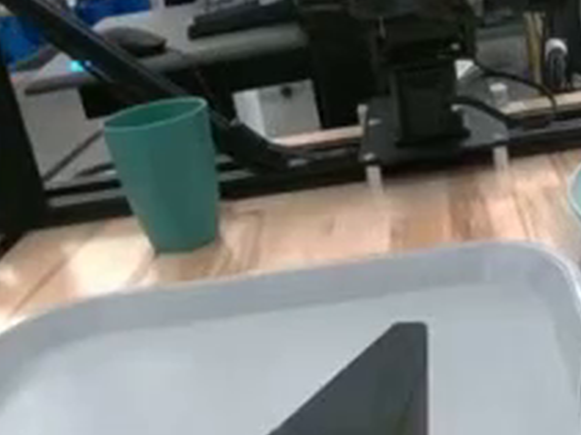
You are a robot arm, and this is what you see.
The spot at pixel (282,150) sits 84.9 cm from the camera.
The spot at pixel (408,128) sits 77.0 cm from the camera.
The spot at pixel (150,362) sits 56.2 cm from the camera.
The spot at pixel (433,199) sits 72.4 cm from the camera.
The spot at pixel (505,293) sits 53.0 cm from the camera.
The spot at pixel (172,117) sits 75.4 cm from the camera.
